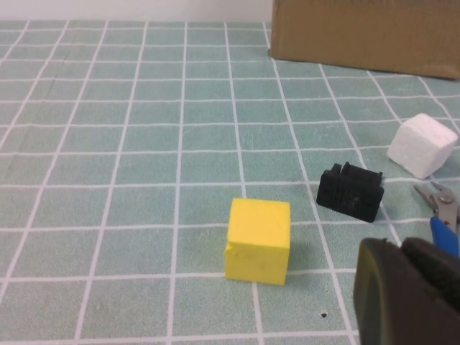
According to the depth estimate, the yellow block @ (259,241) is 238 mm from the camera.
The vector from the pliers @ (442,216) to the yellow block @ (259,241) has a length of 137 mm.
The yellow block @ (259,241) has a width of 35 mm.
